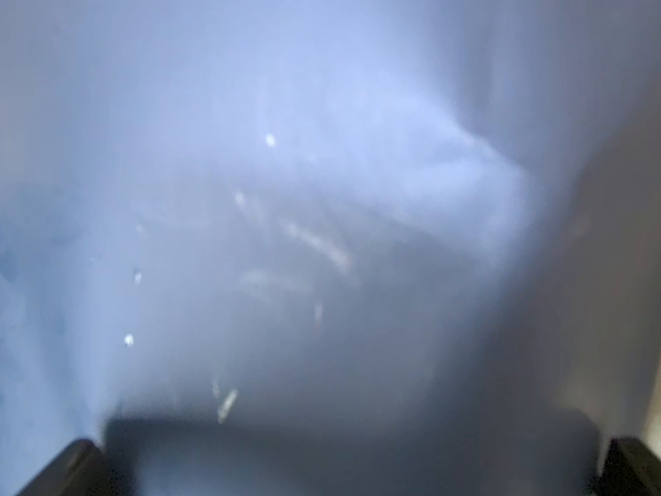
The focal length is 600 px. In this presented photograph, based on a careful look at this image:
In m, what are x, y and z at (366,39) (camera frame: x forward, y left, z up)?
(0.058, -0.004, 0.020)

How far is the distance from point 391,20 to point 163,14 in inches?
1.12

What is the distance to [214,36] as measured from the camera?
6.5cm

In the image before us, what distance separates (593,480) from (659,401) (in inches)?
0.89

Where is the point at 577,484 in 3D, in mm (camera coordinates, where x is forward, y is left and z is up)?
(102, -40, -34)

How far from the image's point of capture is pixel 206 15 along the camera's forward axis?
65mm

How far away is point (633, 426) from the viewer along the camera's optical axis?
115 millimetres

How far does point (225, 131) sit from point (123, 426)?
5.6 cm

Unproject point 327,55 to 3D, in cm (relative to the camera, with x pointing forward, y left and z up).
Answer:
(6.0, 0.0, 1.9)

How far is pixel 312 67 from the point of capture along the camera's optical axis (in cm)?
6.1

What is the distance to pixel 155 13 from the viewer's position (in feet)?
0.22

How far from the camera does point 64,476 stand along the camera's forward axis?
0.10 metres

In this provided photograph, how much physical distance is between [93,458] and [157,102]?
2.30 inches

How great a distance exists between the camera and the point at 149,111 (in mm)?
72

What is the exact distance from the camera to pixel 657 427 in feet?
0.38

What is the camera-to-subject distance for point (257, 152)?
6.6 cm
